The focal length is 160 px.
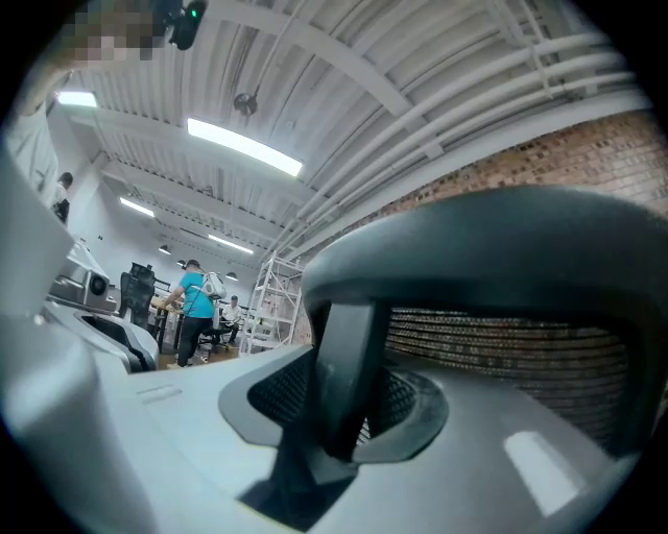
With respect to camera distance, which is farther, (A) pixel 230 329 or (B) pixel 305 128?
(A) pixel 230 329

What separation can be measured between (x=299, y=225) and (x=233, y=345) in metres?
2.966

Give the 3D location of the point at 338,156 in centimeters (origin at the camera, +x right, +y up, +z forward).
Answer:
(3.1, 132.4, 166.3)

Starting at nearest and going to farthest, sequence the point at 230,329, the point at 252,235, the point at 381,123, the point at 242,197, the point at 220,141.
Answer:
1. the point at 220,141
2. the point at 381,123
3. the point at 242,197
4. the point at 230,329
5. the point at 252,235

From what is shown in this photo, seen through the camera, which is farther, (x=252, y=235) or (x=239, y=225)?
(x=252, y=235)

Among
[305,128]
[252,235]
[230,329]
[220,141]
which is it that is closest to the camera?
[220,141]

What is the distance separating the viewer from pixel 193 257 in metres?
4.001

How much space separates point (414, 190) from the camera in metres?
1.267

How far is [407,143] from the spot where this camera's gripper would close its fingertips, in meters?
1.473

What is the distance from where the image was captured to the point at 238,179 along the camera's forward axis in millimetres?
2179

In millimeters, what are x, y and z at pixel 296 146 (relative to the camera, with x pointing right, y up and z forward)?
(-466, 1444, 1584)

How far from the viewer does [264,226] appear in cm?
327.9

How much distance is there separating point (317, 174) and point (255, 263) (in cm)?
393.7

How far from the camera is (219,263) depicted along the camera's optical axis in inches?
175.00

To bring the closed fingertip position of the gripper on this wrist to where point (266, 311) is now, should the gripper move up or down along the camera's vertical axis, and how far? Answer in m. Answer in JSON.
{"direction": "down", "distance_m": 0.610}

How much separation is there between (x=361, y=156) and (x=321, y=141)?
629mm

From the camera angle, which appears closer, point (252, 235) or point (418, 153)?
point (418, 153)

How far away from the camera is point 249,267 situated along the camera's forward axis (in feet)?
16.324

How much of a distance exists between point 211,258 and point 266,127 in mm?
4538

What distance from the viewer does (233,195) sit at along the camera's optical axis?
2.582 m

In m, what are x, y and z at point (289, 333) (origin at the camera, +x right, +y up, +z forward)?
(-0.697, -0.986, 2.223)

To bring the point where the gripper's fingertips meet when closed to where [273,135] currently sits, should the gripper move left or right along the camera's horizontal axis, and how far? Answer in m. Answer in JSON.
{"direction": "left", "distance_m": 0.711}

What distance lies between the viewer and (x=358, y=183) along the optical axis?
150.9 cm

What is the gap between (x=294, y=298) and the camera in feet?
8.426

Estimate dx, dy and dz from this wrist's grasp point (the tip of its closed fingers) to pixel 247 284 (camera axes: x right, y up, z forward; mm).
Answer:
(-2972, -508, 4818)

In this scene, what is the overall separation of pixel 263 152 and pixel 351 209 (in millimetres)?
1271

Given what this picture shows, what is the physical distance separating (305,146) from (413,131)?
1.200 meters
